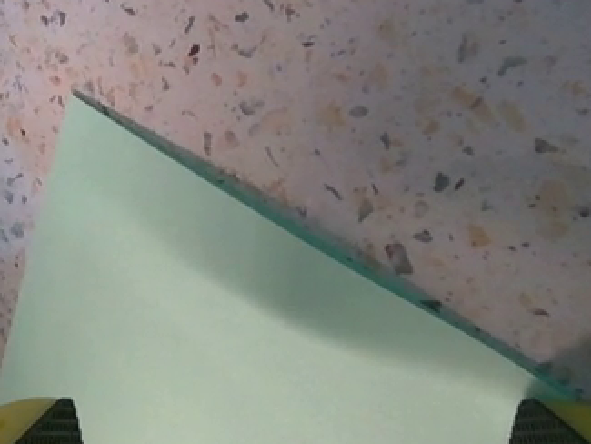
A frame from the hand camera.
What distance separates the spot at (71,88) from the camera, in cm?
12.6 cm

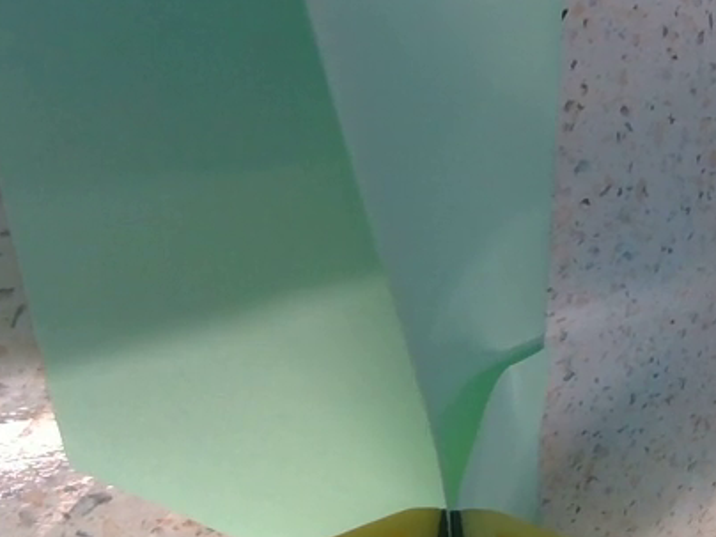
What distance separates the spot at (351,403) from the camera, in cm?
13.0 cm

